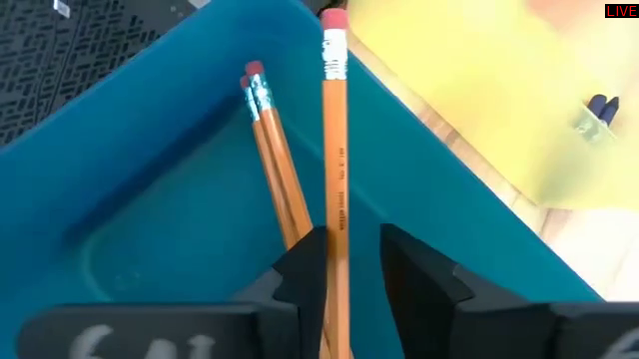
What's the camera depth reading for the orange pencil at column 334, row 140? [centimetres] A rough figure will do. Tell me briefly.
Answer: Looks like 9 centimeters.
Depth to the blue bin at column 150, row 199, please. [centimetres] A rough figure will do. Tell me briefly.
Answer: The camera is 14 centimeters from the blue bin at column 150, row 199.
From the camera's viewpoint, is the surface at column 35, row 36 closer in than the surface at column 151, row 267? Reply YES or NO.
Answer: NO
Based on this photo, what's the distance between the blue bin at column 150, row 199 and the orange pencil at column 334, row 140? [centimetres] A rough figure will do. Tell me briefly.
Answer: About 9 centimeters apart.
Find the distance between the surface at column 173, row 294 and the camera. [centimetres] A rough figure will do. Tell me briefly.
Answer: Maybe 14 centimeters.
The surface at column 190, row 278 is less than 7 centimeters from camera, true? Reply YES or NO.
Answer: NO
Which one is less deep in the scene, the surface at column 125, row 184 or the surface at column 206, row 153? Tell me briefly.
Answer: Pretty sure it's the surface at column 125, row 184.
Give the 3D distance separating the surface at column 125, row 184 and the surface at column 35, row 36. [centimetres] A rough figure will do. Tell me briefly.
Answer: It's about 41 centimeters.
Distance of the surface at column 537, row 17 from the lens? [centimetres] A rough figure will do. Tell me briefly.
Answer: Roughly 21 centimeters.
